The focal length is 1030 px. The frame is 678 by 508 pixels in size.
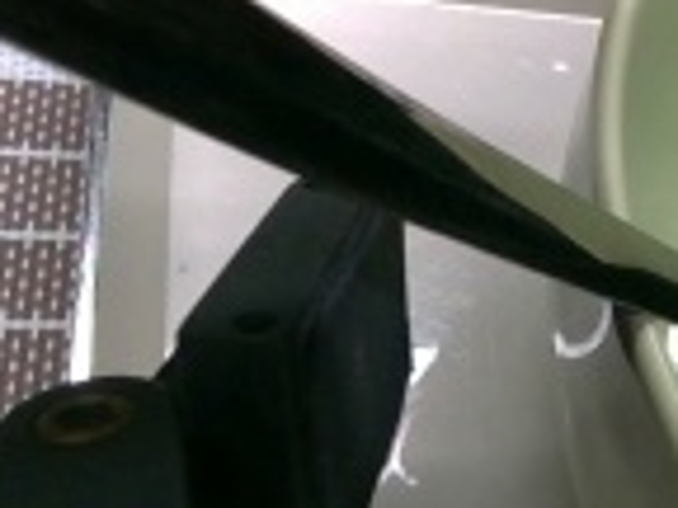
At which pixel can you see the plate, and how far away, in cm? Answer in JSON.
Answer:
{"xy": [435, 58], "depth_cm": 16.5}

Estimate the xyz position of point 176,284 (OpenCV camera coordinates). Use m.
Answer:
(-0.020, 0.004, 0.143)

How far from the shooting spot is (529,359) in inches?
5.57

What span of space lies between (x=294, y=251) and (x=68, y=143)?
7.4 cm

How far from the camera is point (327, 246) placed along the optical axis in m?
0.089

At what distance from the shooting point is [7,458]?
0.073 m

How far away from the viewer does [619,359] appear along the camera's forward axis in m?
0.076

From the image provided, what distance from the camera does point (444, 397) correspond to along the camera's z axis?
138mm

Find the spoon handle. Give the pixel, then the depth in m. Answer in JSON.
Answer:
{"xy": [185, 25], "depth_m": 0.044}

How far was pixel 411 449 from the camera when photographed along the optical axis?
13.4 centimetres

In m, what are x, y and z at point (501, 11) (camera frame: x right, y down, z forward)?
(0.027, -0.041, 0.171)

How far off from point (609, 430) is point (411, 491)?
0.051m

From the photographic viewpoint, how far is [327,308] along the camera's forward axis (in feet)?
0.265

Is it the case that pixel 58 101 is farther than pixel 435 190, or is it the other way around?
pixel 58 101

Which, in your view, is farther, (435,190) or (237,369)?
(237,369)

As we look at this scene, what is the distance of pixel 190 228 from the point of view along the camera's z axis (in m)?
0.147
